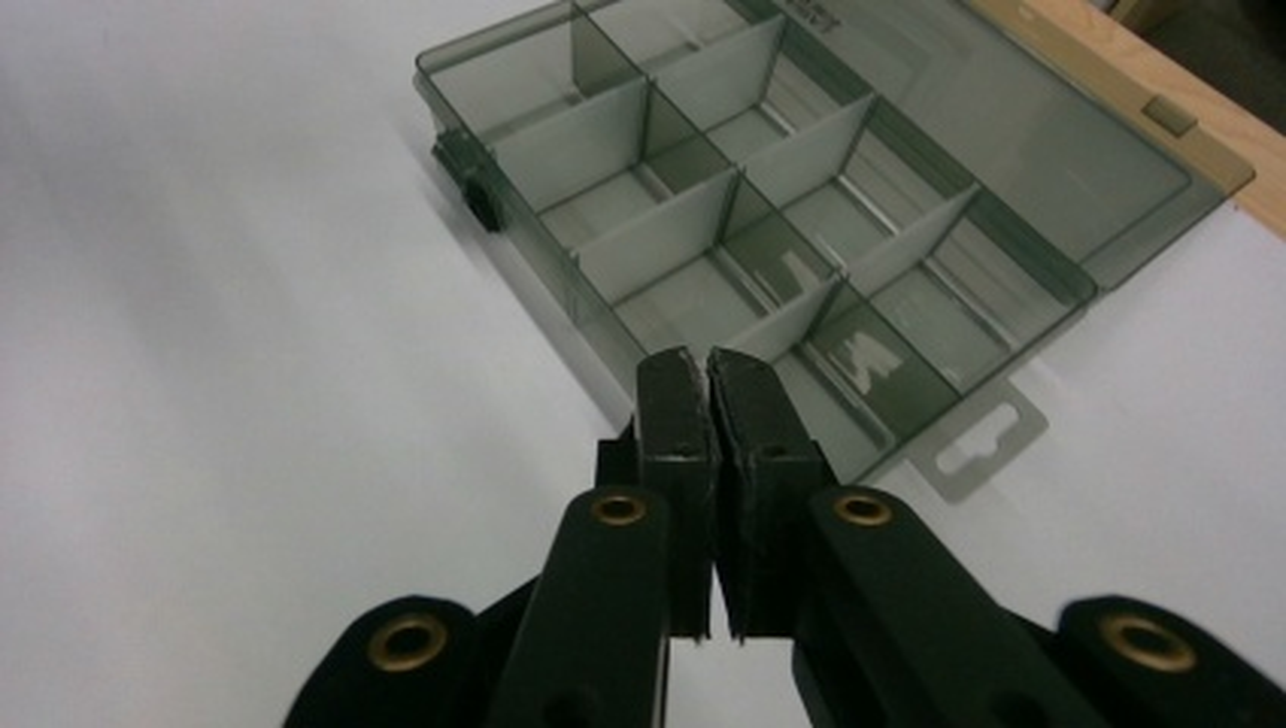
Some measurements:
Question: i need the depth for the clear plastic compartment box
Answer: 25.7 centimetres

